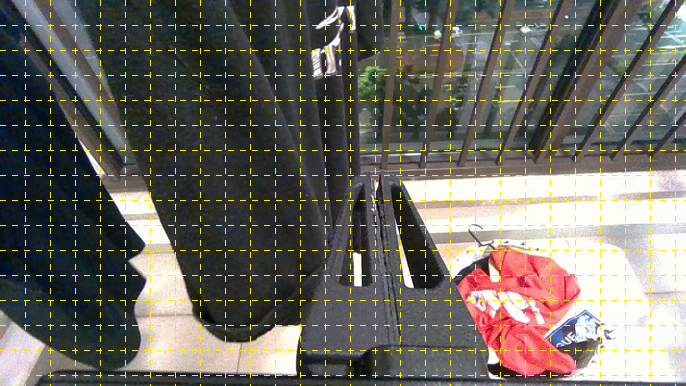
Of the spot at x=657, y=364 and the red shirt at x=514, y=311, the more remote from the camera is the spot at x=657, y=364.
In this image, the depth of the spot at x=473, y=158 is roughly 45 in.
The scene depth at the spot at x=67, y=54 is 37 in.
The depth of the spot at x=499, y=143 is 44 in.
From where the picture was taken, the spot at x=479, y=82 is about 37 in away.
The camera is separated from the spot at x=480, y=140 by 44 in.
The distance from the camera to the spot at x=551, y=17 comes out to 32 in.
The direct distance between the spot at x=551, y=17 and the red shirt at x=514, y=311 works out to 27 in.
